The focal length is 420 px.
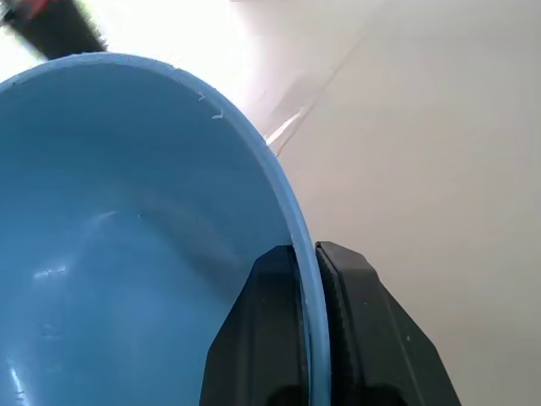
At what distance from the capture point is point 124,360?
12.6 centimetres

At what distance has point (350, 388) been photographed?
0.058 meters

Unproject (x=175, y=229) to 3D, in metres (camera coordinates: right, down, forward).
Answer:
(-0.029, 0.008, 0.126)

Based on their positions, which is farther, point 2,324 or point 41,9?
point 41,9

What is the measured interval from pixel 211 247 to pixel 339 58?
0.262 metres

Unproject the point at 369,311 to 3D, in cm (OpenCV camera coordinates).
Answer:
(1.6, 1.7, 6.5)

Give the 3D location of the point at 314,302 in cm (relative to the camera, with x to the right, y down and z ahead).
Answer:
(0.7, 1.6, 6.8)

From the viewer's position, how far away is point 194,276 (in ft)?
0.404

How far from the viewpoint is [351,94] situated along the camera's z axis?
0.303 m

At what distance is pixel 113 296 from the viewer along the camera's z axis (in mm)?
131

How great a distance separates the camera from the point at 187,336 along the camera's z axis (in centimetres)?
12.1

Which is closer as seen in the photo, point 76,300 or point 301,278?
point 301,278

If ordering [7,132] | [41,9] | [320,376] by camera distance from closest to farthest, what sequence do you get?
[320,376] → [7,132] → [41,9]

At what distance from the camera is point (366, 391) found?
5.7 centimetres

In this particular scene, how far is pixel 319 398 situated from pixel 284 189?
3.5cm

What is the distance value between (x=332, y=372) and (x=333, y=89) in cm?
27.7

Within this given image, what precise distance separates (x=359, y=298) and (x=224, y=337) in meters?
0.022

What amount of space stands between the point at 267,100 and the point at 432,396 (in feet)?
1.008

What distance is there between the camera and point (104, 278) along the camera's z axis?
13.4 centimetres

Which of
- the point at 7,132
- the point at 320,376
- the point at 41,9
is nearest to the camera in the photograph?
the point at 320,376

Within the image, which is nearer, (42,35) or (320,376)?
(320,376)

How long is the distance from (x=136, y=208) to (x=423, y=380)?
0.101 metres

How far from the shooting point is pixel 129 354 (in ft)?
0.414
